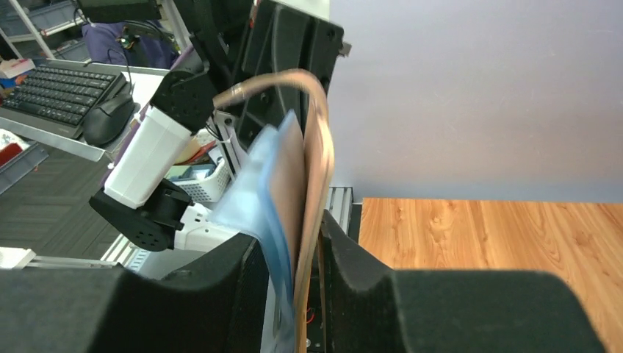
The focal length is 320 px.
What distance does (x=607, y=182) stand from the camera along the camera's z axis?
26.41 inches

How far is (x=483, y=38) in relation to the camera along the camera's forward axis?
545mm

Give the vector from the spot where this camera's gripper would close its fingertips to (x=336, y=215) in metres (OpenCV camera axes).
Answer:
(0.072, 0.079, 0.609)

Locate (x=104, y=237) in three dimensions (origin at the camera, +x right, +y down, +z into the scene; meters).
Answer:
(-1.301, 0.399, 2.000)

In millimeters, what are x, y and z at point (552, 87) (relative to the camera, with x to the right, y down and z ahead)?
(448, -159, 575)

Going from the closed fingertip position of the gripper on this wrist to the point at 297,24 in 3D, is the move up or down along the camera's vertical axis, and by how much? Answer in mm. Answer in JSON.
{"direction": "up", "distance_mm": 117}

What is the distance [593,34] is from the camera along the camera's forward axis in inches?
20.21

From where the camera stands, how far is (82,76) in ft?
1.94

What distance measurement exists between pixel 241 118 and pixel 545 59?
1.920 feet

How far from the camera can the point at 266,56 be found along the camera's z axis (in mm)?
213

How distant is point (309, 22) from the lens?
0.681 feet

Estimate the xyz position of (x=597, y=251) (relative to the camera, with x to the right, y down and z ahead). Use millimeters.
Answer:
(539, 144, 584)

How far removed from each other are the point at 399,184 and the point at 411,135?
0.471ft

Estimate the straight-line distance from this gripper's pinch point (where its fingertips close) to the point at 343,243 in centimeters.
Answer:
5.2

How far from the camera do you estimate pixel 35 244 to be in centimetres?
204.4

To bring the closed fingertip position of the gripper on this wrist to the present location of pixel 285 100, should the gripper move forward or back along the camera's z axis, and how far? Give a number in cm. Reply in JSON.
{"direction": "forward", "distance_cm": 5.4}

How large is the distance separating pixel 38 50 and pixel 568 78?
4346 mm

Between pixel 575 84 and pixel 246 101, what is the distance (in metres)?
0.64

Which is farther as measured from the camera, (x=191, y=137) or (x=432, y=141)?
(x=432, y=141)

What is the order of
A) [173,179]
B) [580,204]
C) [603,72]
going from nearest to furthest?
1. [603,72]
2. [580,204]
3. [173,179]

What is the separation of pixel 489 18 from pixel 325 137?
22.38 inches

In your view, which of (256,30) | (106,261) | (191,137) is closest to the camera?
(256,30)

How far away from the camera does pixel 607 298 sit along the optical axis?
1.706 feet

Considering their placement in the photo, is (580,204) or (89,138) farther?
(580,204)

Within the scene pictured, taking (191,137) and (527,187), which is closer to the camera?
(191,137)

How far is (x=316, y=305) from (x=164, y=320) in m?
0.56

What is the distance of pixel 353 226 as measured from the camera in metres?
0.74
